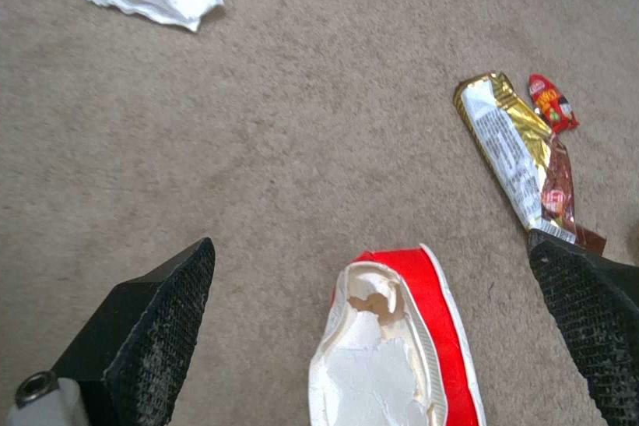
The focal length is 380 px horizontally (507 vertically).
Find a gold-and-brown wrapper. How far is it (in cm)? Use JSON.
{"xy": [525, 155], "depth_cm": 34.1}
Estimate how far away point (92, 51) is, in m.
0.35
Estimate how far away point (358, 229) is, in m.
0.32
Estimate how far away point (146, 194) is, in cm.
29.4
